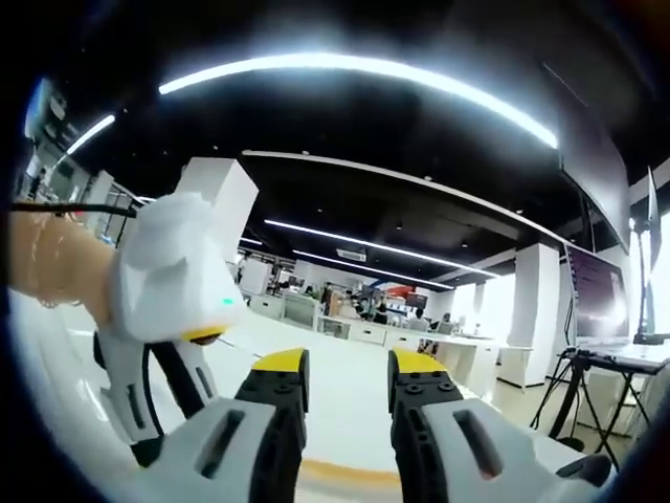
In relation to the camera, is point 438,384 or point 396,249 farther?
point 396,249

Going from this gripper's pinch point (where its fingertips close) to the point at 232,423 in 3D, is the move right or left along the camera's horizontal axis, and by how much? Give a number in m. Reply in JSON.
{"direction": "left", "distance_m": 0.048}

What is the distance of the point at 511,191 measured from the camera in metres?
2.259

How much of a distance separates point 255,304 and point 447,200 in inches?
111.75

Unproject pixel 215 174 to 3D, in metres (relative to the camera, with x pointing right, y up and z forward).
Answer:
(-1.985, 1.209, 2.724)

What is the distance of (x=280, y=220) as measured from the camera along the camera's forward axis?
4.649 m

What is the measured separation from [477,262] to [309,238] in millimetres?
3781

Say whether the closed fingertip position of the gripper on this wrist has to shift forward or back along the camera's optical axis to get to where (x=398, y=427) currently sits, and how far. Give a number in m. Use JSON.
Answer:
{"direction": "back", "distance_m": 0.065}

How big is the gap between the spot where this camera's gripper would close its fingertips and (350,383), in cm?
38.3

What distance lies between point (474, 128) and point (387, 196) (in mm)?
1672

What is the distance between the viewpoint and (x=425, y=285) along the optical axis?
4929 millimetres

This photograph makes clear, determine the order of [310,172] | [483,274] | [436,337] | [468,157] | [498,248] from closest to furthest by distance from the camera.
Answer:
1. [468,157]
2. [436,337]
3. [310,172]
4. [498,248]
5. [483,274]

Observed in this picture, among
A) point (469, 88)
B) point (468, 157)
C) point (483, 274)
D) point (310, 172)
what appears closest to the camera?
point (469, 88)

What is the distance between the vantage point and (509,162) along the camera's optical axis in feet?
6.150

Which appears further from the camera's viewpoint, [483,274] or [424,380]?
[483,274]

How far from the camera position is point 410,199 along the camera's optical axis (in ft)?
10.107

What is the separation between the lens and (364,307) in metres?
4.430

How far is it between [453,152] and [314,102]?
1606mm

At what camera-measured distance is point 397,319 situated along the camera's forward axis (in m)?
4.178

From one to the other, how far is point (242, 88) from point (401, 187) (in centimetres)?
238.5

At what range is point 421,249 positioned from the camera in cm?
459.3

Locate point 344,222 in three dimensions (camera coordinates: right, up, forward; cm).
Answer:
(-5.1, 62.8, 425.5)

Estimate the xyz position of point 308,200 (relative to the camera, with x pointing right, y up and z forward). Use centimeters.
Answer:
(-69.4, 96.3, 379.0)

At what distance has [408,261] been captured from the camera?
463.9cm

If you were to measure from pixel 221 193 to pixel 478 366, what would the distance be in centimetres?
410.2

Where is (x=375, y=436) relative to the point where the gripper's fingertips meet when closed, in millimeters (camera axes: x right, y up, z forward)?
(26, -186, 92)

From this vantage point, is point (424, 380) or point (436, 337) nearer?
point (424, 380)
